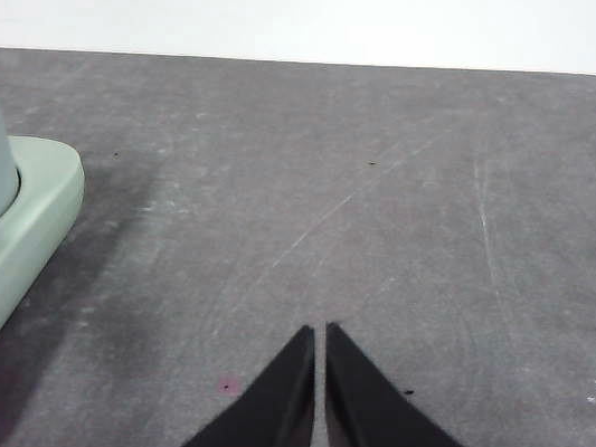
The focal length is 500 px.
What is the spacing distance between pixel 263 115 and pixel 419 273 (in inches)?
10.86

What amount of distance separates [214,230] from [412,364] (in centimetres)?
16.6

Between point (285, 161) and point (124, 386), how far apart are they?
0.820ft

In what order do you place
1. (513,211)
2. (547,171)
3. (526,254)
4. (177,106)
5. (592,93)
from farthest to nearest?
(592,93) > (177,106) > (547,171) > (513,211) > (526,254)

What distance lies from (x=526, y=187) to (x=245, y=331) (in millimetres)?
281

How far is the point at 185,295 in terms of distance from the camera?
302 millimetres

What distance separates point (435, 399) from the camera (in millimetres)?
246

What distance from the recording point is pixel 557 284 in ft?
1.05

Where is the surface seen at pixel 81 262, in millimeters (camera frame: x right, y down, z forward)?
(-136, 24, 324)

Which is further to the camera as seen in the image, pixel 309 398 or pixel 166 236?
pixel 166 236

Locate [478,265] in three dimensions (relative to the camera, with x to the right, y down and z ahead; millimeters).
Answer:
(121, 28, 334)

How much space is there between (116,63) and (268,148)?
30.1 cm

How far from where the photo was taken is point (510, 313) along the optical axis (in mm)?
298

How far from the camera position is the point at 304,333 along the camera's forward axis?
0.11 metres

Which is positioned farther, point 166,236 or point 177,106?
point 177,106

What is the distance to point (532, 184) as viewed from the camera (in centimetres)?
42.8

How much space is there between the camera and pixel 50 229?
0.928 feet

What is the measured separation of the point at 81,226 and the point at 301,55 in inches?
16.84

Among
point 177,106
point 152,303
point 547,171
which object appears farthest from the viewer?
point 177,106

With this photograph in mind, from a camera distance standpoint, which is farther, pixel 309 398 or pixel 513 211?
pixel 513 211

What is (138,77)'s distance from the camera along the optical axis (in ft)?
1.99

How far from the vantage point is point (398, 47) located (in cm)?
67.1

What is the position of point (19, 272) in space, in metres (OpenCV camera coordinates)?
(-0.137, 0.024, 0.256)
